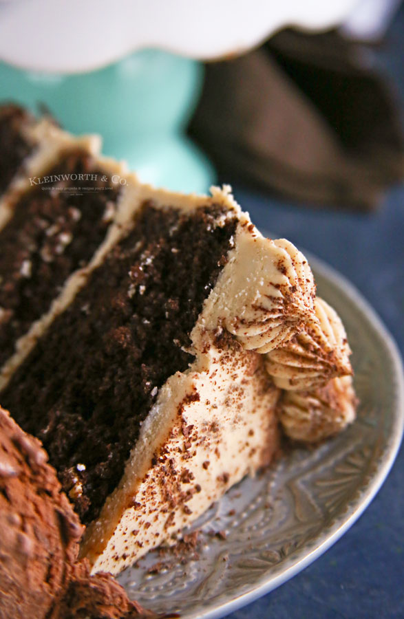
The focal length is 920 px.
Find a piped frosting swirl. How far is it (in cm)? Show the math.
Position in the image: (261, 291)
Edge pixels: (250, 349), (271, 241)
Apparent size = √((271 - 250)² + (349 - 241)²) = 110 px
Real size ≈ 2.9 cm
Depth = focal length × real size / apparent size = 920 × 2.9 / 110 = 24.3 cm
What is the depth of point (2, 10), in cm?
28.8
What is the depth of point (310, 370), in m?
0.253
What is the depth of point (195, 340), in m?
0.245
